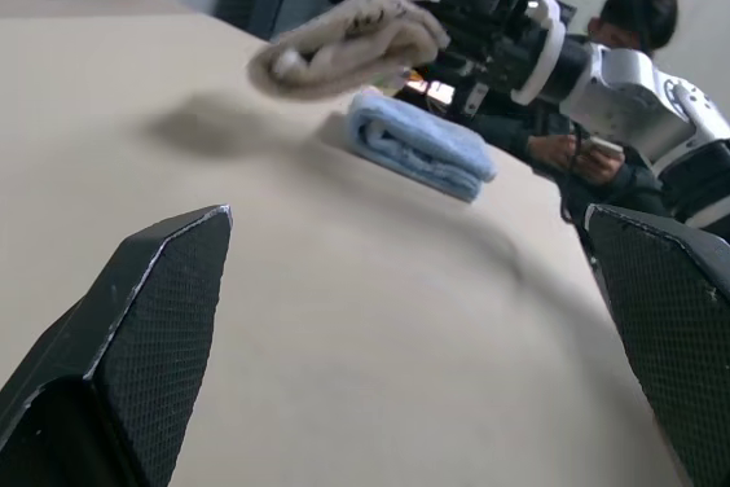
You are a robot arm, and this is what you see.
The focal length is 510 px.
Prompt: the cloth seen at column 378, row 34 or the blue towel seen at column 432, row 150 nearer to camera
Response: cloth

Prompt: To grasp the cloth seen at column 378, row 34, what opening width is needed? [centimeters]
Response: 5.8

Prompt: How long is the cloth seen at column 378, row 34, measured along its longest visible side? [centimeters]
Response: 13.5

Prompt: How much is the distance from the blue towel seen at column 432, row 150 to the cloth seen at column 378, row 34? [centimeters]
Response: 17.6

